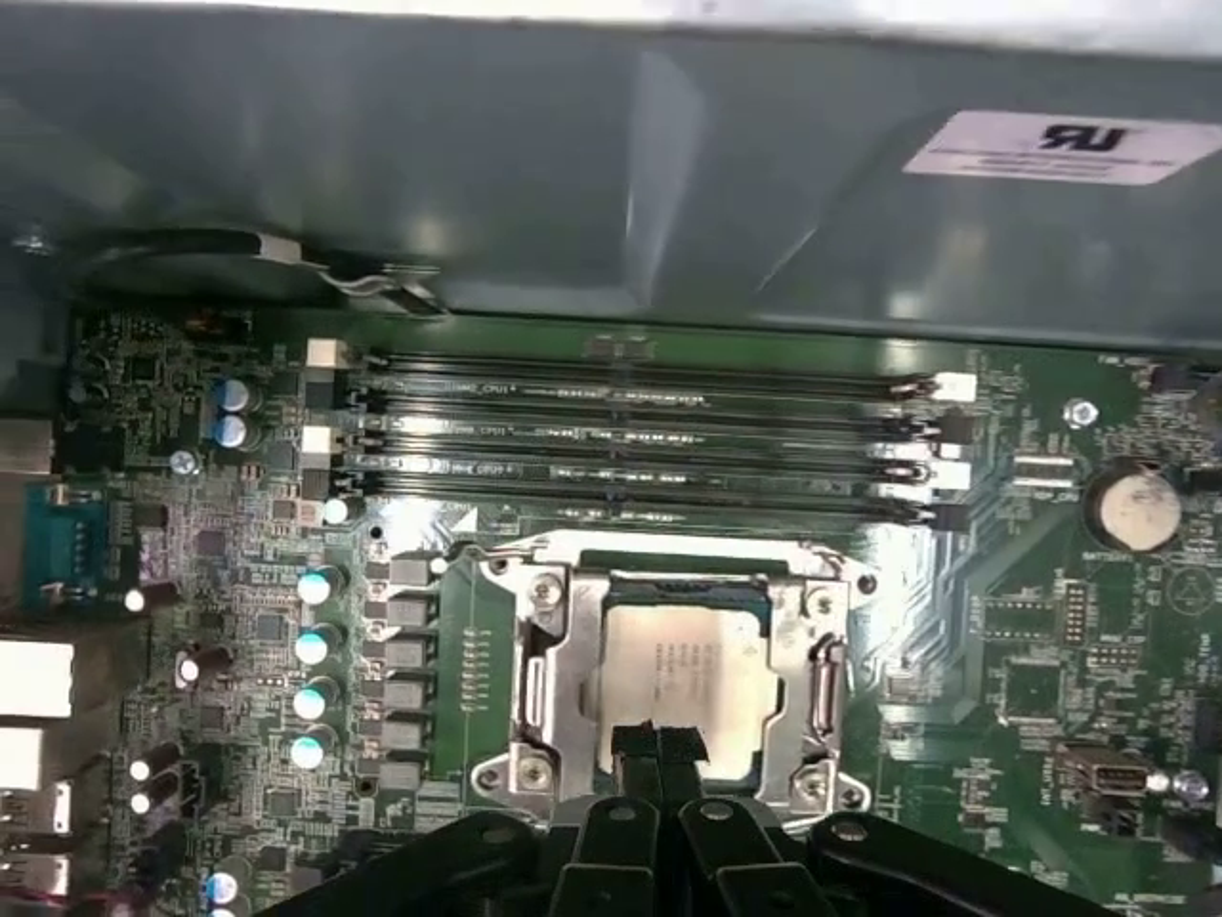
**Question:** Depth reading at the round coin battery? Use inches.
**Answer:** 7.5 inches.

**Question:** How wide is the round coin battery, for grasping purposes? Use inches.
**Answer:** 1.0 inches.

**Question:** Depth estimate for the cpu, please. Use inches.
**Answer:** 7.4 inches.

